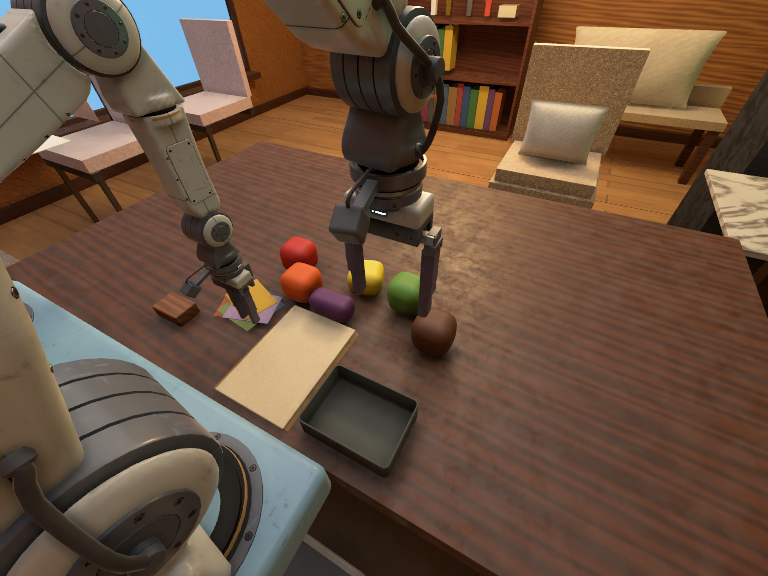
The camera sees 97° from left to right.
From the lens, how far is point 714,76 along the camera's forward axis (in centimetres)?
302.3

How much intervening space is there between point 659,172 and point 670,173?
0.083 metres

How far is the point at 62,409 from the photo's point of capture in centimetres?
13.2

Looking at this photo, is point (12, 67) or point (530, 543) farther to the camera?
point (530, 543)

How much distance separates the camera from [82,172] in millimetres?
2026

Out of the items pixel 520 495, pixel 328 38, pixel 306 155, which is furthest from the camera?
pixel 306 155

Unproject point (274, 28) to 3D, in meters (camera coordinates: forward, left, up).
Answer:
(4.221, 1.373, 3.253)

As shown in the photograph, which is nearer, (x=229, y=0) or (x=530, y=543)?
(x=530, y=543)

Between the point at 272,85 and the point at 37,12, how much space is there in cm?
491.0

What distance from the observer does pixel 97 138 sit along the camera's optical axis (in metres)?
2.189

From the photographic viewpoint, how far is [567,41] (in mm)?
3341

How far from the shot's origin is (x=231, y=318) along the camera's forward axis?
0.819 metres

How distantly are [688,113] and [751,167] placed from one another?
1.636 m

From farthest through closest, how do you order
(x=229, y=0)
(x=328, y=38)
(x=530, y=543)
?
(x=229, y=0) → (x=530, y=543) → (x=328, y=38)

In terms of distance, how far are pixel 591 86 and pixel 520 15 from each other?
1.987 m

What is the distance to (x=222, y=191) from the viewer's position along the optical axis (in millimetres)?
1307

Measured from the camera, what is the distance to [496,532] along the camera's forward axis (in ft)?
1.664

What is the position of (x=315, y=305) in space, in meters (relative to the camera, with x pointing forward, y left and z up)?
(0.795, 0.162, -0.041)

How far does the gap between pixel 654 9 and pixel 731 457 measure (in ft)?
13.195

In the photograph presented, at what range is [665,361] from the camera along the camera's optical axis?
28.01 inches

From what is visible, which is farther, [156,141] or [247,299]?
[247,299]

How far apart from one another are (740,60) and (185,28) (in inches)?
182.49

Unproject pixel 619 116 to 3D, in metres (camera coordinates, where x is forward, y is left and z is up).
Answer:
(1.753, -1.226, 0.893)
